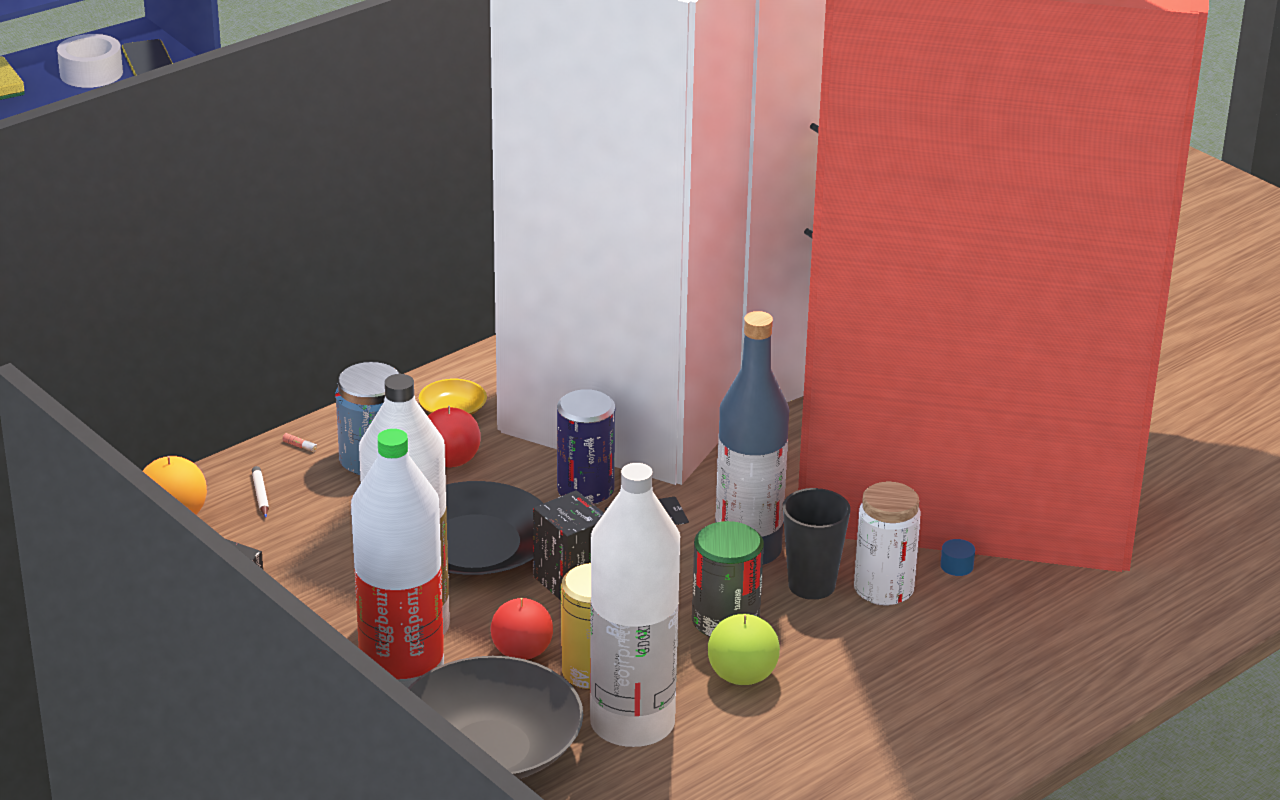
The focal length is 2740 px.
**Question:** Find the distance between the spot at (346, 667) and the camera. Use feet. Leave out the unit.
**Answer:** 8.4

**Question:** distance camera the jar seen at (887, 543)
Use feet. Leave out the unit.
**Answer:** 9.7

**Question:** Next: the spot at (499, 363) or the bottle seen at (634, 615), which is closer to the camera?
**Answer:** bottle seen at (634, 615)

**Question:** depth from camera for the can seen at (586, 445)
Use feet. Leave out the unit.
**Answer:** 10.2

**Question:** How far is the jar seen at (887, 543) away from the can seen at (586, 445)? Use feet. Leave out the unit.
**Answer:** 1.2

